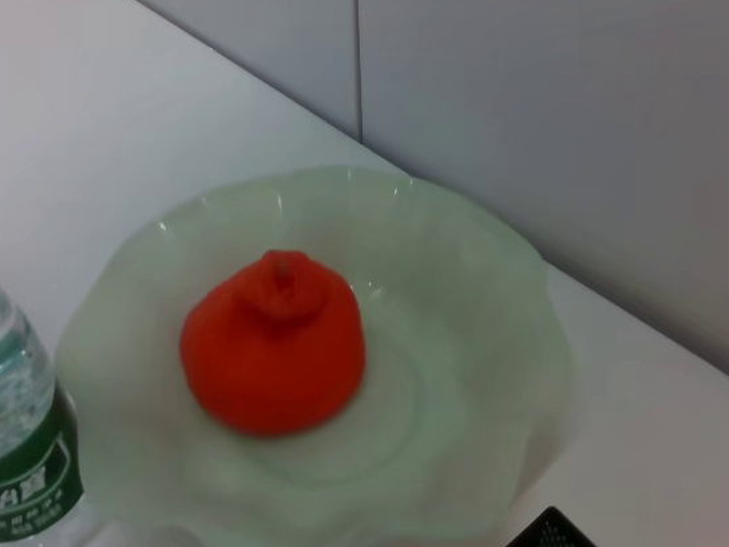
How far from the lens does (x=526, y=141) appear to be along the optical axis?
42.2 centimetres

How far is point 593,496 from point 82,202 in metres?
0.33

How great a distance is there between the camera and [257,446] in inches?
14.48

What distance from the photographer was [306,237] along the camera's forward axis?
0.42 meters

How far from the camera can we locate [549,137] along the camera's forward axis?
409 mm

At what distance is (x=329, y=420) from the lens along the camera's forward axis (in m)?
0.38

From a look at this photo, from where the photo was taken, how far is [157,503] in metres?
0.31

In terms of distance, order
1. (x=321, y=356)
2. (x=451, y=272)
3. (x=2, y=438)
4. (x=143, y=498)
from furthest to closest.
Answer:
(x=451, y=272) → (x=321, y=356) → (x=143, y=498) → (x=2, y=438)

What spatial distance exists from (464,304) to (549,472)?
0.09 meters

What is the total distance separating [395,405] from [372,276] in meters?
0.08

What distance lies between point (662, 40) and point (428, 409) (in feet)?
0.62

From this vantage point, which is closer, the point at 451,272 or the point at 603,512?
the point at 603,512

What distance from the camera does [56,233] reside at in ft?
1.55

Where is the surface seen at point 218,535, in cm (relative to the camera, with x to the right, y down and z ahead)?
(-5.5, 9.9, 30.6)

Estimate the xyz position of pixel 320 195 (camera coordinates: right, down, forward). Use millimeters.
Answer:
(-23, -40, 422)

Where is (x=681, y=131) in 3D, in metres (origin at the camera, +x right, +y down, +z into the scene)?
(0.138, -0.062, 0.351)

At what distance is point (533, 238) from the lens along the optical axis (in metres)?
0.46

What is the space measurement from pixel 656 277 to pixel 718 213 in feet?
0.18

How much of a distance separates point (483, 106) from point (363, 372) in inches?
6.19

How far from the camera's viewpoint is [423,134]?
48.1cm

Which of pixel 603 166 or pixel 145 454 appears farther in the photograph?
pixel 603 166

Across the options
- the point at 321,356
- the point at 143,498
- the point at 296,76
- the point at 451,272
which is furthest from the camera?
the point at 296,76

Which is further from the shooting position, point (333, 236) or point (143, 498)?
point (333, 236)
